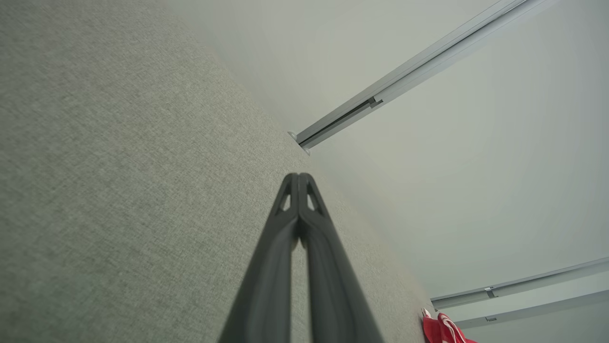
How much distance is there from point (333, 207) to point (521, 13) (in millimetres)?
599

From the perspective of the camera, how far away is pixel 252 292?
0.055m

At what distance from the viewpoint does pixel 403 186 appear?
2.565 ft

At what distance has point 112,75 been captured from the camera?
19.1 centimetres

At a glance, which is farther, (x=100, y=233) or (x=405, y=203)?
(x=405, y=203)

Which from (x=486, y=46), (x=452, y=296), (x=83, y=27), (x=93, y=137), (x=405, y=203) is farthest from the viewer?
(x=452, y=296)

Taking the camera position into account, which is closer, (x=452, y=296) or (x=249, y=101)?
(x=249, y=101)

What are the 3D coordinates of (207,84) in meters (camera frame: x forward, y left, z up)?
(0.295, 0.122, 0.099)

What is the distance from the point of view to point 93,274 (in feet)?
0.404

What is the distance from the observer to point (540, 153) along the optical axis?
64.8 centimetres

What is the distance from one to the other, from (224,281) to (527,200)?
38.66 inches

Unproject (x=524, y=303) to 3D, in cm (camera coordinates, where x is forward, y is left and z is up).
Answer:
(89.0, -90.2, -58.1)

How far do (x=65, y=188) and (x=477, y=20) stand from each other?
0.729 meters

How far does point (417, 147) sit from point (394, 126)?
102 millimetres

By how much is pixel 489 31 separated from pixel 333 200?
0.533 meters

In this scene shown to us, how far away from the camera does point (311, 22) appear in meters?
0.553

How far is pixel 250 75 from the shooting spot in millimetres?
643

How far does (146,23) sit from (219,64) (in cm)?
10.9

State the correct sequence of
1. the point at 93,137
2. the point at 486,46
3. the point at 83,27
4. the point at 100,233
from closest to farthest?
the point at 100,233 < the point at 93,137 < the point at 83,27 < the point at 486,46

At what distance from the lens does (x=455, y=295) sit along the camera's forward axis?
3.547 ft

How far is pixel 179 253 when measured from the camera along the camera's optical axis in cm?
16.6

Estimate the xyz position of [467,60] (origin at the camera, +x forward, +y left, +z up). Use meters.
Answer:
(0.550, -0.398, 0.246)
